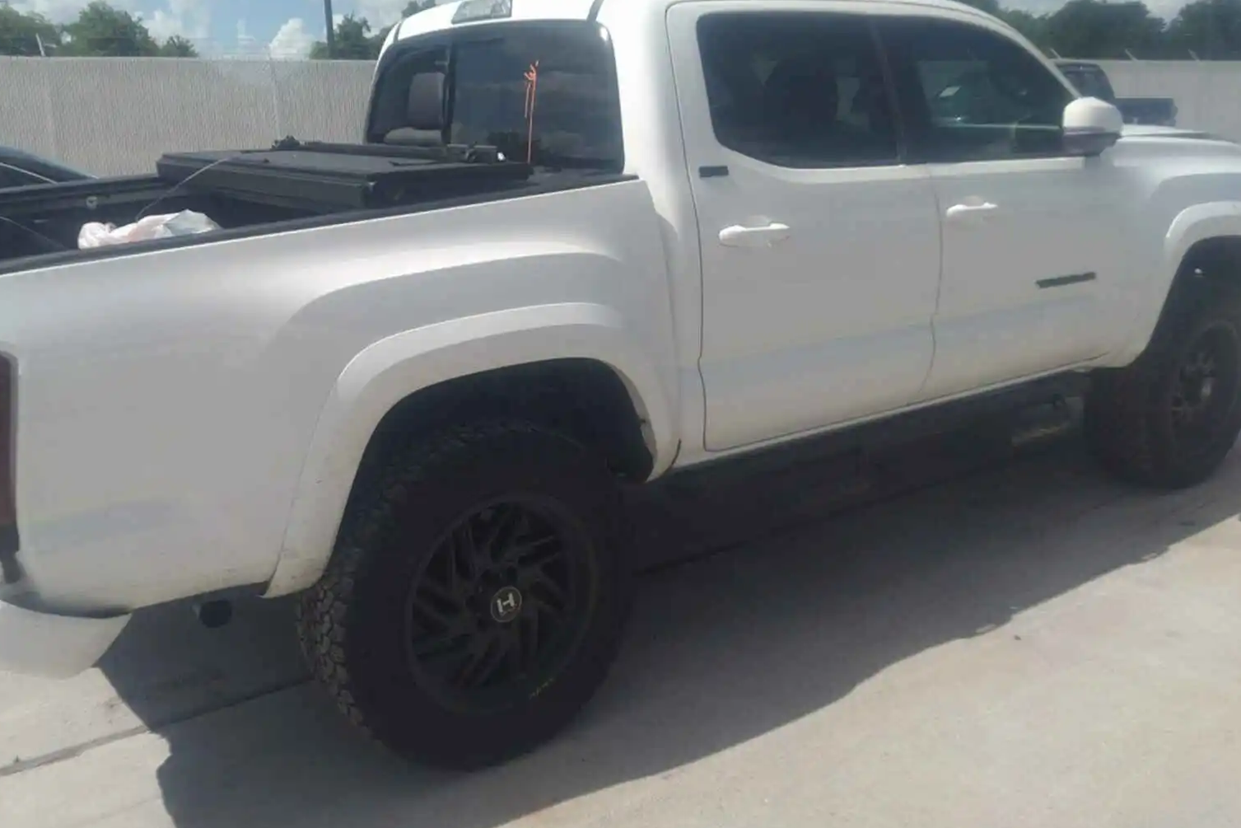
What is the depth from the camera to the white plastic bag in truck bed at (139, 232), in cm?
341.0
